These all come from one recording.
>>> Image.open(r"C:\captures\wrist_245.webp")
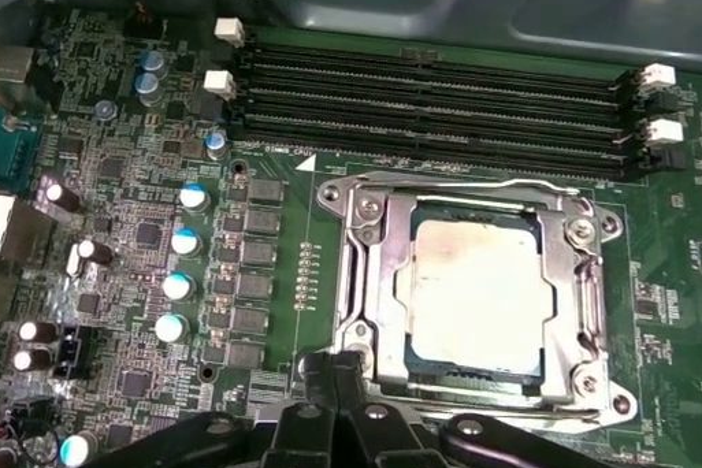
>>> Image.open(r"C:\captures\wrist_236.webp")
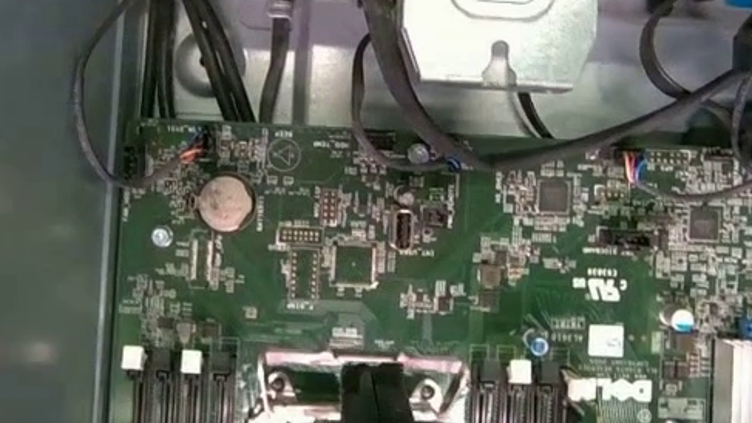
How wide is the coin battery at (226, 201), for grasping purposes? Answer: 2.2cm.
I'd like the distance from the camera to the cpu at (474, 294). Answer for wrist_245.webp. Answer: 16.7cm.
